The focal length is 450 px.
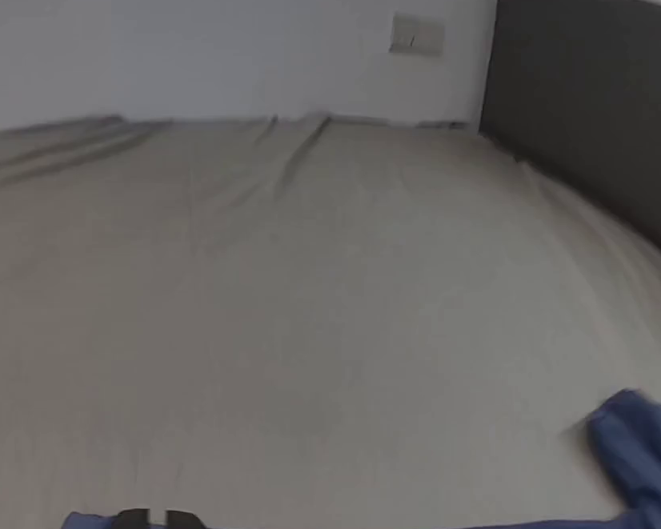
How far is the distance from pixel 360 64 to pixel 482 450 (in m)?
1.050

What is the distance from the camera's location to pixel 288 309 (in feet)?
1.555

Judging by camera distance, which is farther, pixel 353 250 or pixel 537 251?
pixel 537 251

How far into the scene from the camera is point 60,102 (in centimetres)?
89.6

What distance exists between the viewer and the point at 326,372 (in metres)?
0.407

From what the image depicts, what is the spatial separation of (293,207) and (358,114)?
660mm

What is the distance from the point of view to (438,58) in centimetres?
124.7

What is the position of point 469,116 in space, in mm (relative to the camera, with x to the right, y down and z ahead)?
(457, -454, 1389)

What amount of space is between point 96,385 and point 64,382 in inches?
1.15

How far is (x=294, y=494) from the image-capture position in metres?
0.296

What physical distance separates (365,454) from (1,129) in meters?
1.060

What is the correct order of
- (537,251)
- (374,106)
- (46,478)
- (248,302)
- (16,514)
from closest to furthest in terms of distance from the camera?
(16,514), (46,478), (248,302), (537,251), (374,106)

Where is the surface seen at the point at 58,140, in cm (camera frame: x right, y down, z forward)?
(-55.0, -28.0, 81.8)

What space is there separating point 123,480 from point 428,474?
23.1 centimetres

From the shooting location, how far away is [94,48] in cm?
87.2

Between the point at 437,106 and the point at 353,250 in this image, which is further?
the point at 437,106

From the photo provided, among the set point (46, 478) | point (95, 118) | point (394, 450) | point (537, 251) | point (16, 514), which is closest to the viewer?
point (16, 514)

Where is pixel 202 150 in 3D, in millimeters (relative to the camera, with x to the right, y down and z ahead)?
(-237, -225, 850)

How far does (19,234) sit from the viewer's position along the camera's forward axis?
50.5 cm

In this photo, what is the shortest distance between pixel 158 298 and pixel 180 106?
2.435 ft

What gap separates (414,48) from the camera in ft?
3.948

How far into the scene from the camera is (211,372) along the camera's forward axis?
37.7cm
